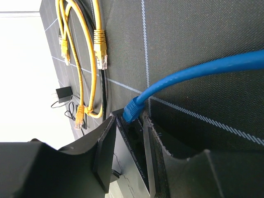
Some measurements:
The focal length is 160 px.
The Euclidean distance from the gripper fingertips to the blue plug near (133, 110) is 1.5 cm.
